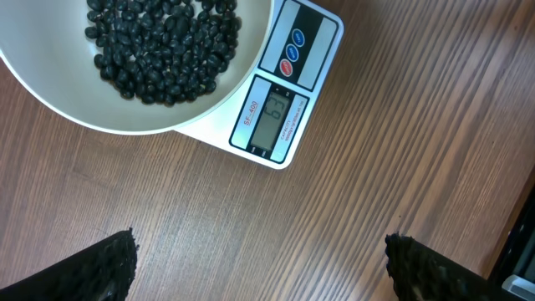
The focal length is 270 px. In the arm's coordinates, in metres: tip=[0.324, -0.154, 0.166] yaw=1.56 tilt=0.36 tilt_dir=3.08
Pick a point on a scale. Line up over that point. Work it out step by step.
Scale: at (255, 126)
Going straight down, the gripper lands at: (264, 168)
Offset right in the image ≈ -0.008 m
Offset up in the image ≈ 0.042 m
Image right, in the arm's axes = (cos(yaw), sin(yaw)) = (cos(1.56), sin(1.56)) = (0.011, 1.000)
Image up, in the arm's axes = (-sin(yaw), cos(yaw)) = (-1.000, 0.011)
Move = offset right * image right + offset up * image up = -0.008 * (0.011, 1.000) + 0.042 * (-1.000, 0.011) = (-0.042, -0.008) m
Goal = tip + move = (0.324, -0.154) + (-0.042, -0.008) = (0.282, -0.162) m
Length of the move = sqrt((-0.042)^2 + (-0.008)^2) = 0.043 m
Lined up before moving (within 0.02 m)? 0.043 >= 0.02, so no
